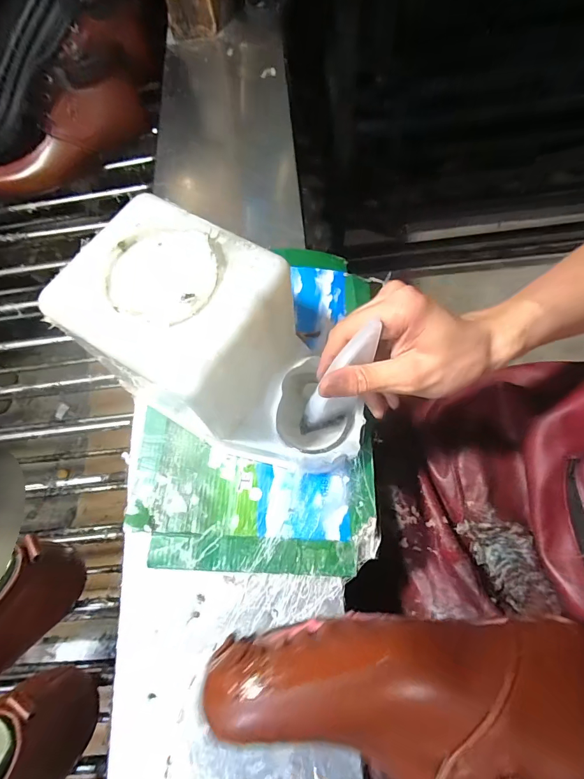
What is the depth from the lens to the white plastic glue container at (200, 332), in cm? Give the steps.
Edges: (97, 234), (358, 452)
True size parallel to the image plane ≈ 29.2 cm
Apparent size = √((358 - 97)² + (452 - 234)²) = 340 px
Focal length ≈ 370 px
Distance from the camera = focal length · true size / apparent size = 370 · 29.2 / 340 = 31.8 cm
